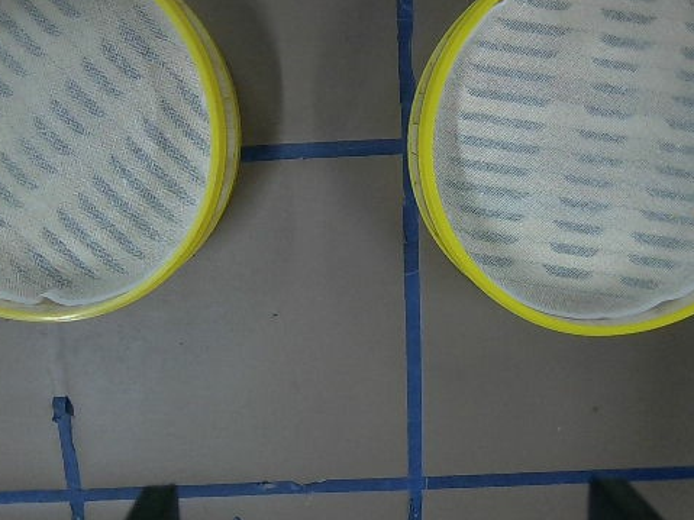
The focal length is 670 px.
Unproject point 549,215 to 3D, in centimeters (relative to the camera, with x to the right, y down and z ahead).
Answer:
(12.5, -2.8, 41.8)

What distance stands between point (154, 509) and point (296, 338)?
328mm

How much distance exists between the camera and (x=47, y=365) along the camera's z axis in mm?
462

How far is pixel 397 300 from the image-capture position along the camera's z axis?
0.455 m

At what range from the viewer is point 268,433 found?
475mm

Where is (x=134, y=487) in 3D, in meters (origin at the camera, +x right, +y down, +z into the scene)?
(-0.153, 0.164, 0.483)

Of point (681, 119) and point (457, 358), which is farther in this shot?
point (457, 358)

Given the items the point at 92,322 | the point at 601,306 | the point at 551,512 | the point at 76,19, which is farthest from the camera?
the point at 551,512

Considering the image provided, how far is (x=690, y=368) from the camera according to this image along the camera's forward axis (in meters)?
0.469

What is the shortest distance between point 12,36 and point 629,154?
0.374 metres

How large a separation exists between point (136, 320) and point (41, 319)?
0.072m

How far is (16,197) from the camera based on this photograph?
0.409 metres

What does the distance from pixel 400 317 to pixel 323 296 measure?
0.178 ft

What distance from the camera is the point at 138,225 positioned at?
413 mm

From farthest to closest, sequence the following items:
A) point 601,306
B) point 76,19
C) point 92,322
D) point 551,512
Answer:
point 551,512
point 92,322
point 601,306
point 76,19

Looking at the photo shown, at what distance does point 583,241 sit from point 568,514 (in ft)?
0.683

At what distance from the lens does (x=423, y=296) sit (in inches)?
17.91

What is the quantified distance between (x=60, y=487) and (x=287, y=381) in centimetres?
18.5

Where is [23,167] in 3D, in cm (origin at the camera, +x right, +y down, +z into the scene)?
(-19.7, -5.7, 40.5)

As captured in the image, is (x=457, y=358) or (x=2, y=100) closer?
(x=2, y=100)

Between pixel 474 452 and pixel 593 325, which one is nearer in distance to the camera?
pixel 593 325

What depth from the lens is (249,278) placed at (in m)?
0.450

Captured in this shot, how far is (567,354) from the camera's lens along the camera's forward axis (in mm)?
465
